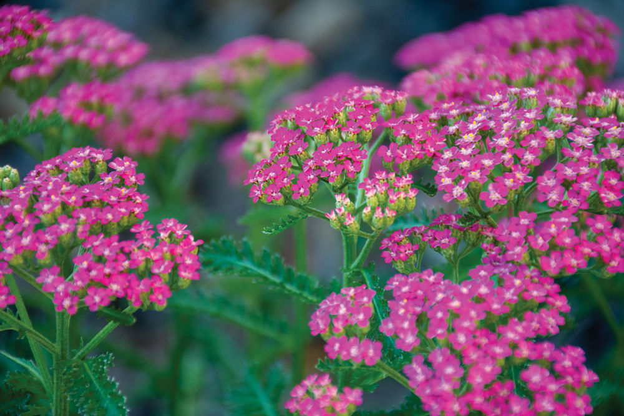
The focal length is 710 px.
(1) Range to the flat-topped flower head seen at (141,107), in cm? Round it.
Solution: Looks like 24 cm.
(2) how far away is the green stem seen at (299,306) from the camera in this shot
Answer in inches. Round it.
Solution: Maybe 9 in.
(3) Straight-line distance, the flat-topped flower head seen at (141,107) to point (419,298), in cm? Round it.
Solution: My estimate is 14 cm.
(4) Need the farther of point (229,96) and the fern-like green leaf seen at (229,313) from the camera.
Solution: Point (229,96), I'd say.
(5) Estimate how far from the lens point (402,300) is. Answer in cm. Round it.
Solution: The depth is 14 cm.
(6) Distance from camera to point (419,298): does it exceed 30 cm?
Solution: No
